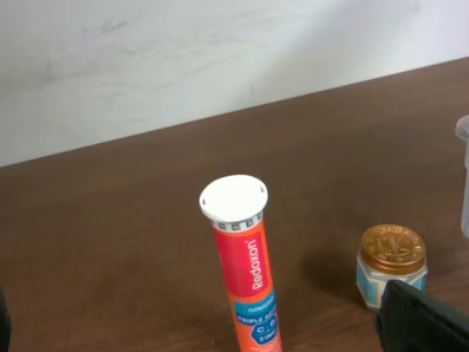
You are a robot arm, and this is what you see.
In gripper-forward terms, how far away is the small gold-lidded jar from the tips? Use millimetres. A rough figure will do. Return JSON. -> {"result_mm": 120}
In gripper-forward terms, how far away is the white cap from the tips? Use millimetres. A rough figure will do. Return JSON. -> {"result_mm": 87}
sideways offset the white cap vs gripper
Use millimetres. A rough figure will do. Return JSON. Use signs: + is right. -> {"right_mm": 18}
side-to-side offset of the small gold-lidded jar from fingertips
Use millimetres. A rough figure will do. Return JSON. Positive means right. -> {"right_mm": 122}
